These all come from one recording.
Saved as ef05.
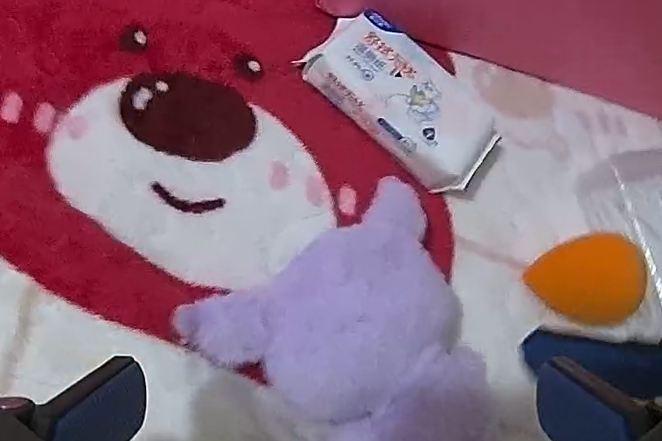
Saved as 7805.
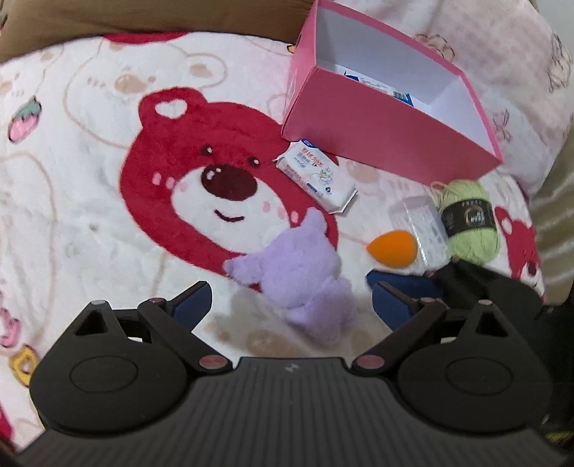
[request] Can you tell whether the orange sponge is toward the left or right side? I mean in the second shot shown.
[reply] right
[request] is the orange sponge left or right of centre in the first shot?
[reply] right
